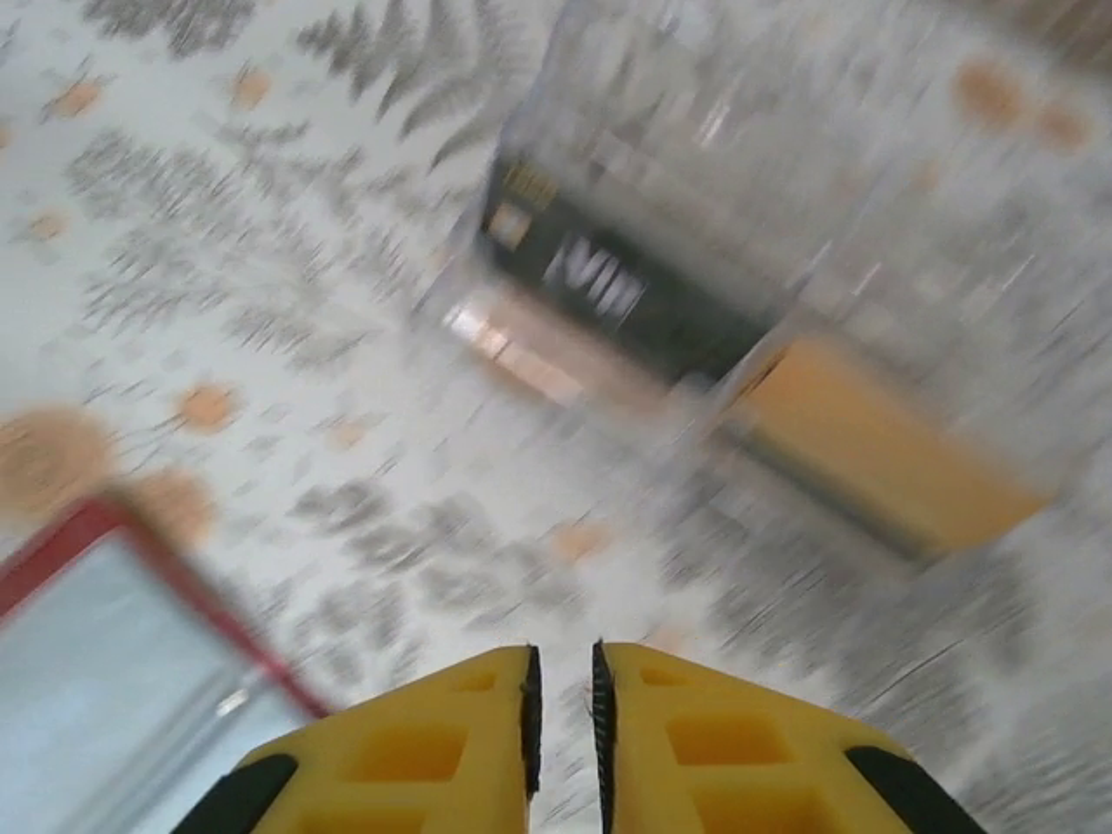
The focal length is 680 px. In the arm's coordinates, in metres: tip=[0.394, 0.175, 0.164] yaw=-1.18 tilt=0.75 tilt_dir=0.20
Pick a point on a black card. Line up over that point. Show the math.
Black card: pixel (584, 268)
Where the gripper would land: (489, 645)
Error right in the picture ≈ 0.024 m
Error up in the picture ≈ 0.112 m
Picture right, in the arm's axes = (cos(yaw), sin(yaw)) = (cos(-1.18), sin(-1.18)) = (0.381, -0.925)
Picture up, in the arm's axes = (-sin(yaw), cos(yaw)) = (0.925, 0.381)
Move = error right × picture right + error up × picture up = 0.024 × (0.381, -0.925) + 0.112 × (0.925, 0.381) = (0.113, 0.020) m
New position = tip + move = (0.394, 0.175) + (0.113, 0.020) = (0.507, 0.195) m
Distance to move = √(0.113² + 0.020²) = 0.115 m
Lined up to begin with (within 0.02 m)? 0.115 ≥ 0.02, so no
